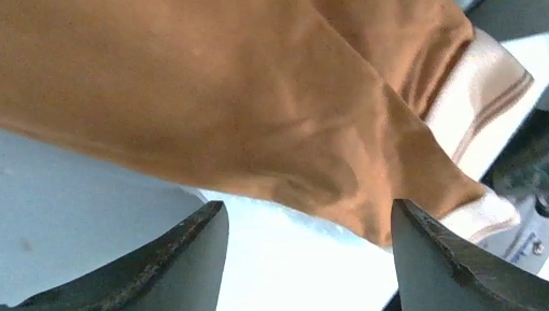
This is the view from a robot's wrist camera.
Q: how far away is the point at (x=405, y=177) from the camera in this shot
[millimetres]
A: 166 millimetres.
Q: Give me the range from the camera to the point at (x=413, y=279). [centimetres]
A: 11.1 centimetres.
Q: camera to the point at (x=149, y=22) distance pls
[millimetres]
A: 115 millimetres.
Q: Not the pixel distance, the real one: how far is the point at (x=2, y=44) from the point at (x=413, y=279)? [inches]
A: 4.2 inches.
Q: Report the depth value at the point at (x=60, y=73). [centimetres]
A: 11.0 centimetres.
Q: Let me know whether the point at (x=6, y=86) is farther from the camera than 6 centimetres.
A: Yes.
